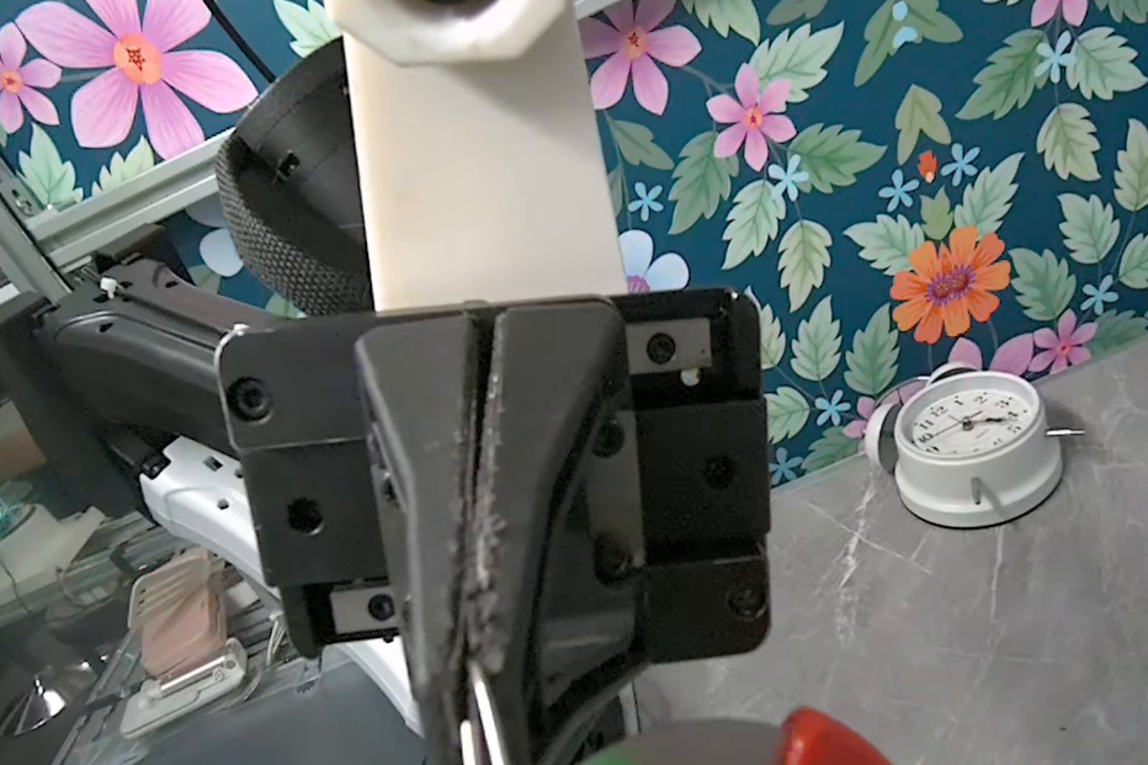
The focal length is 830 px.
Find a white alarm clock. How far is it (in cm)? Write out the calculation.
Location: (972, 451)
Endpoints: (926, 378), (1018, 516)
Size in the image = √((1018 - 926)² + (516 - 378)²) = 166 px
Real size ≈ 12.5 cm
Distance from the camera = focal length × real size / size in the image = 830 × 12.5 / 166 = 62.5 cm
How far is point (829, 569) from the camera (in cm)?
60.9
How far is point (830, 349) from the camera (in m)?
0.74
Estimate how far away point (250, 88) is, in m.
0.58
